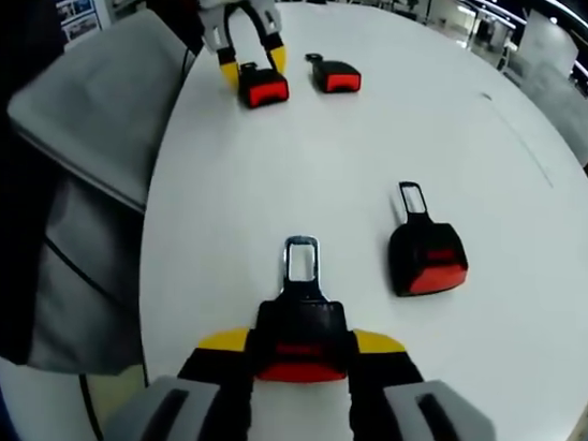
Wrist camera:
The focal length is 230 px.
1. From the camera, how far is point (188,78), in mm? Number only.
317
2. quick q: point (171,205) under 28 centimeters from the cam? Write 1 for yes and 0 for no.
1
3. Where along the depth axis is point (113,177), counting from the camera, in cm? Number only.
17.8
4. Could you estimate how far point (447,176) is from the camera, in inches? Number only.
7.4
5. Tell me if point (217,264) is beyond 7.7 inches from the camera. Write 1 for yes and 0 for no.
0
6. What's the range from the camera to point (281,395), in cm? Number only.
10.9
